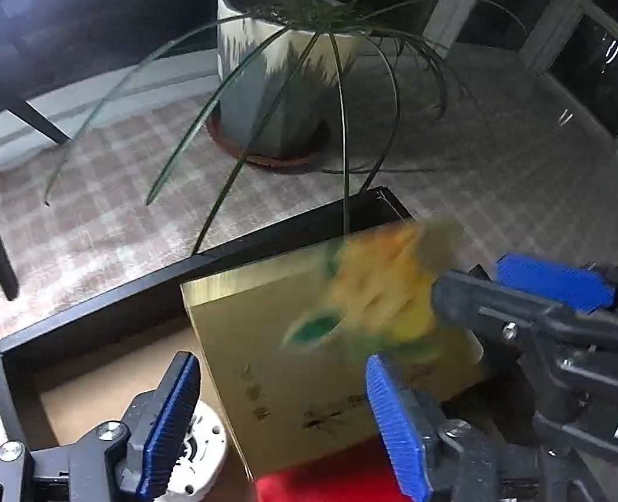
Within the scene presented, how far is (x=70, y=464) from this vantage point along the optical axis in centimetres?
5.8

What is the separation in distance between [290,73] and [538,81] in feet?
3.67

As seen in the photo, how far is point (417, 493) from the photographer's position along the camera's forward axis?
0.211 ft

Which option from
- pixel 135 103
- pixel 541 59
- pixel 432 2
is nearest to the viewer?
pixel 135 103

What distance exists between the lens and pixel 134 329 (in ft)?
0.71

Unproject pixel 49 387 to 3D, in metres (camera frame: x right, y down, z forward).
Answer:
(-0.168, 0.088, 0.179)

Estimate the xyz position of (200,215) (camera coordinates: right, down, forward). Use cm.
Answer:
(-8.8, -2.9, 28.6)

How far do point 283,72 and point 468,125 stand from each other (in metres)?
0.38

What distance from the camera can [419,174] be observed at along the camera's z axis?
39.8cm

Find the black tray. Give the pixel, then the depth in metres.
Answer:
(85,318), 0.179 metres

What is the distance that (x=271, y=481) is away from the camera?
167mm

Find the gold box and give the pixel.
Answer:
(320, 352)

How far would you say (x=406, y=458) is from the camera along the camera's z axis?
7.4cm

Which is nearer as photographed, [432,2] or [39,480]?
[39,480]

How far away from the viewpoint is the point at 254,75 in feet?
0.86

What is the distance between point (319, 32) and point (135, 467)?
270 millimetres

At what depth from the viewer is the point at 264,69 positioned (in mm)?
256

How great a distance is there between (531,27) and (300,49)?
104.2 cm

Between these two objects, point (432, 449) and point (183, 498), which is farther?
point (183, 498)
